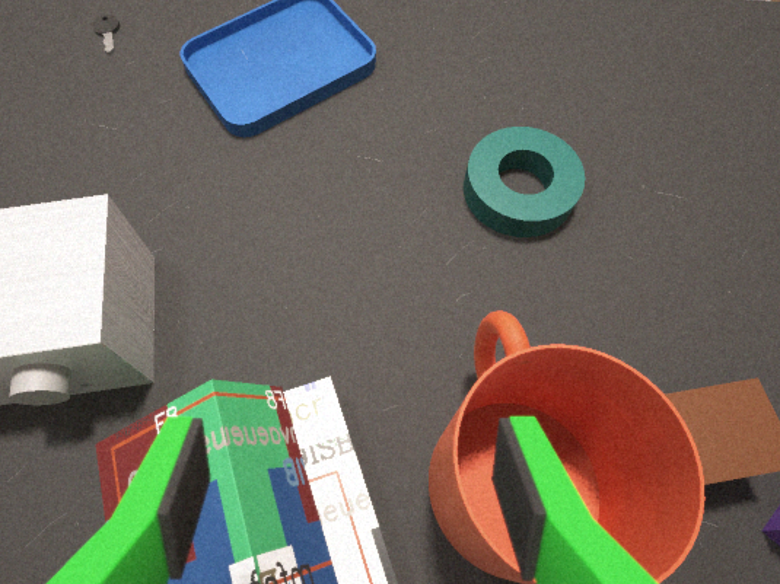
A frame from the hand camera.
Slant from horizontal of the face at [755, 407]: 0°
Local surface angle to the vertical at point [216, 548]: 61°
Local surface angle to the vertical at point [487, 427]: 90°
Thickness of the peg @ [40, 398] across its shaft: 25 millimeters
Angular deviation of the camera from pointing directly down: 24°
